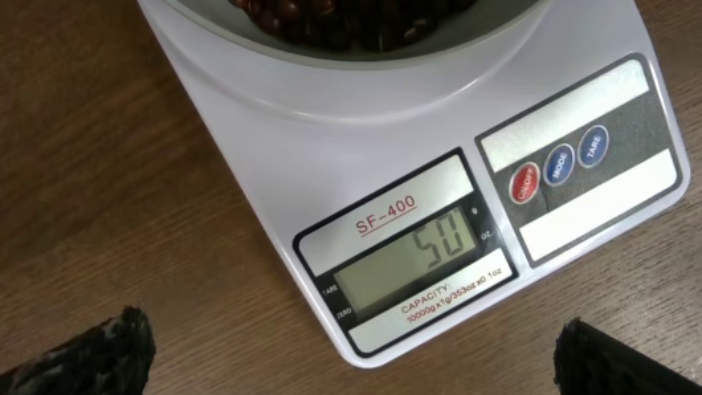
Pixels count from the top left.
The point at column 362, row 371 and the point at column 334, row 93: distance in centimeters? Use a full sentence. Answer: Going straight from the point at column 362, row 371 to the point at column 334, row 93 covers 11.6 centimeters.
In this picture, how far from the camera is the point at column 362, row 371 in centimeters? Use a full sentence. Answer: The point at column 362, row 371 sits 18.0 centimeters from the camera.
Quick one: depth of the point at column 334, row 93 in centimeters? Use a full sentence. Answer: From where the picture was taken, the point at column 334, row 93 is about 13.0 centimeters away.
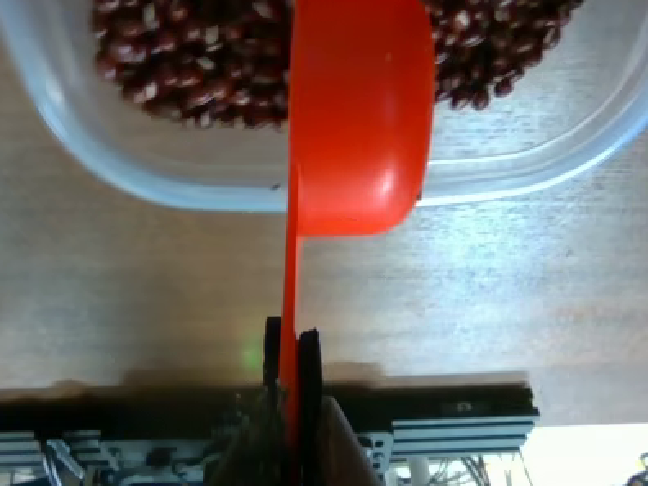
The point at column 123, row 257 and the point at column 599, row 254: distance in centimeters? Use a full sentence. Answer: Going straight from the point at column 123, row 257 to the point at column 599, row 254 covers 24.8 centimeters.
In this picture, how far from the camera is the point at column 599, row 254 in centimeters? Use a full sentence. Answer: The point at column 599, row 254 sits 28.4 centimeters from the camera.
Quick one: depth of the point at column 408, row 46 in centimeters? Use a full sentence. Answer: From where the picture was taken, the point at column 408, row 46 is about 10.2 centimeters away.
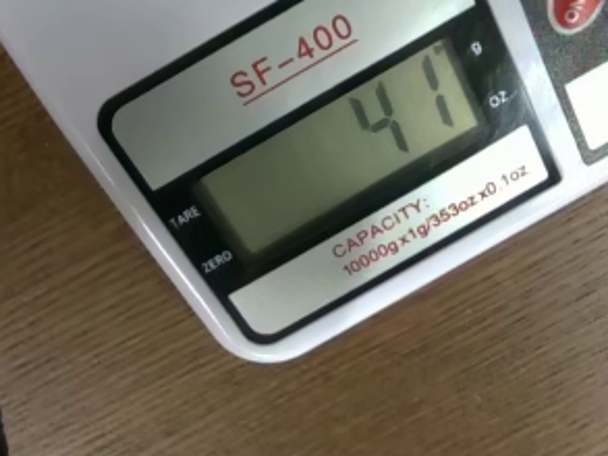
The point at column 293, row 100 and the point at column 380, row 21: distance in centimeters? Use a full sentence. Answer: Going straight from the point at column 293, row 100 to the point at column 380, row 21 covers 2.0 centimeters.
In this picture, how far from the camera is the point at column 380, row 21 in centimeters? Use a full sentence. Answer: The point at column 380, row 21 sits 11.2 centimeters from the camera.
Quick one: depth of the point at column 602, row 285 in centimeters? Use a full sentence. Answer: From where the picture was taken, the point at column 602, row 285 is about 15.4 centimeters away.
